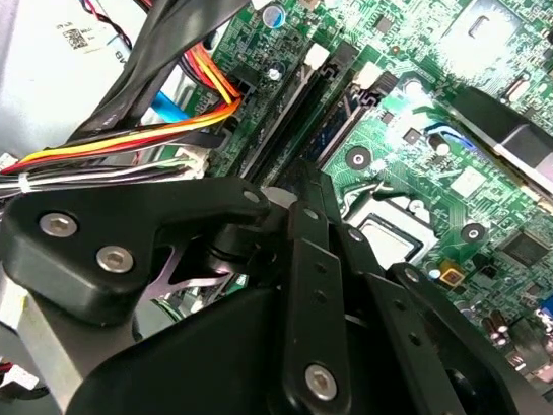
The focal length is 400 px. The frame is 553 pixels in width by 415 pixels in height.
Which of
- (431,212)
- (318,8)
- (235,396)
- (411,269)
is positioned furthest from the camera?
(431,212)

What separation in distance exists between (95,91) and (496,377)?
0.200 meters

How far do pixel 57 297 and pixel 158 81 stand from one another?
83 mm

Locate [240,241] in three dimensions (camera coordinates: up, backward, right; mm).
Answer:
(-10, -113, -10)

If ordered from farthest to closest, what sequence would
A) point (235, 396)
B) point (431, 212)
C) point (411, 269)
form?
point (431, 212) → point (411, 269) → point (235, 396)

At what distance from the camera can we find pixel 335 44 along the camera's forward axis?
0.165 meters

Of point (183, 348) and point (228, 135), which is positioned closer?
point (183, 348)

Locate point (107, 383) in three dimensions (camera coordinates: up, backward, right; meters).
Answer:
(-0.025, -0.057, -0.024)

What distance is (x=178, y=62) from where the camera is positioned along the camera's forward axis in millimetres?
129

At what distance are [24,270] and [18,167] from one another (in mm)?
88

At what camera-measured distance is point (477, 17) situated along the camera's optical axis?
158mm

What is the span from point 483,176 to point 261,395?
167mm

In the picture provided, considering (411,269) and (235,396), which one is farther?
(411,269)

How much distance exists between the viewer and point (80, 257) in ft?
0.234

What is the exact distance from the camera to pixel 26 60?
7.61 inches

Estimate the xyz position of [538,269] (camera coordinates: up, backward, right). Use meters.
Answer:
(-0.034, -0.216, 0.143)

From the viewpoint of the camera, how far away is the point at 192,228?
101 mm

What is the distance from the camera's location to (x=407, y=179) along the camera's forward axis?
0.194 metres

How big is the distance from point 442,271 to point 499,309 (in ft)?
0.175

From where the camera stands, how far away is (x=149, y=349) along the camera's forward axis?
0.212 feet

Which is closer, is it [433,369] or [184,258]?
[433,369]

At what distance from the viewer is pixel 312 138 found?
175 millimetres
